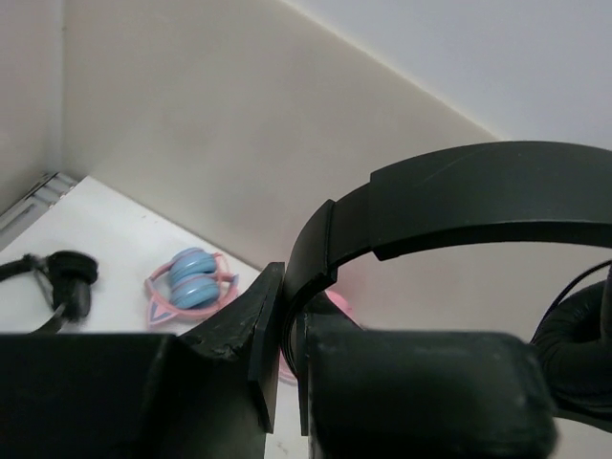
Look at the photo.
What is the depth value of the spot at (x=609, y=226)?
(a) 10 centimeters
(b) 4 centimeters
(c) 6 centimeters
(c)

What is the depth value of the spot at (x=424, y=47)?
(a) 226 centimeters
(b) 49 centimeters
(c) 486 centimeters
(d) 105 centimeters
(b)

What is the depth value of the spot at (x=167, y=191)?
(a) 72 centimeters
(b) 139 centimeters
(a)

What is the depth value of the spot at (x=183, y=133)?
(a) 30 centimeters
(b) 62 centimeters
(b)

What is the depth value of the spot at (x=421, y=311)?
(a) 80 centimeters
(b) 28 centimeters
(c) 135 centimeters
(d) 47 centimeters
(a)

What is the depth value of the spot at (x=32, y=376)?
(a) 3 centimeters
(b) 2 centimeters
(a)

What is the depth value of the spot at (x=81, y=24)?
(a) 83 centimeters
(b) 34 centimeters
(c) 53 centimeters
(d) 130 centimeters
(c)

